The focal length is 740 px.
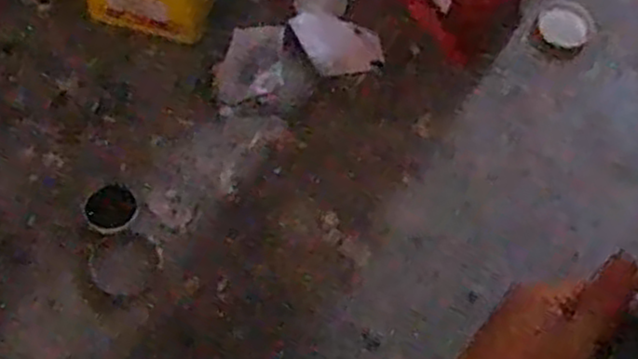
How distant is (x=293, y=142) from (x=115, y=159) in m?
0.239

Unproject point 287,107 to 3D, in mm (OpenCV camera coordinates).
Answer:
(-44, -98, 1022)

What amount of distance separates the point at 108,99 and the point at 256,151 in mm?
211

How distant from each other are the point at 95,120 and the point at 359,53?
1.230 ft

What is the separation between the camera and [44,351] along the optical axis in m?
0.858

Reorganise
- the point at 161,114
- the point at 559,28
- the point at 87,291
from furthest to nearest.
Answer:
the point at 559,28 → the point at 161,114 → the point at 87,291

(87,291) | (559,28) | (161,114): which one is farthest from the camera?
(559,28)

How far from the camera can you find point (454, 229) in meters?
0.983

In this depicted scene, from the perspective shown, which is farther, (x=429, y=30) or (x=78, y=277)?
(x=429, y=30)

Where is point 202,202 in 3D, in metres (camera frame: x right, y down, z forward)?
(-0.152, 0.029, 0.957)

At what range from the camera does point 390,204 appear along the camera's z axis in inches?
38.79

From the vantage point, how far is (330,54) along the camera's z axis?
1.056 meters

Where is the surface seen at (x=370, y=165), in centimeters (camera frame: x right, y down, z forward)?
(6.6, -1.8, 100.2)

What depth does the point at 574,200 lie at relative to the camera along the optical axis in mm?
1011

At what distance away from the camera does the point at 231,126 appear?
3.293 ft

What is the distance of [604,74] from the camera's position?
111.1 centimetres

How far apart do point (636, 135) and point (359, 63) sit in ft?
1.246

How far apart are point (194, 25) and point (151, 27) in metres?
0.061

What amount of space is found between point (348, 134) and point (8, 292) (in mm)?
488

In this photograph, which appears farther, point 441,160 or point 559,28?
point 559,28

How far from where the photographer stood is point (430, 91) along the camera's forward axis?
104.4cm

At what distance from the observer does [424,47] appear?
105.9 centimetres

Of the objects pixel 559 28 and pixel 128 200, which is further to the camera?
pixel 559 28
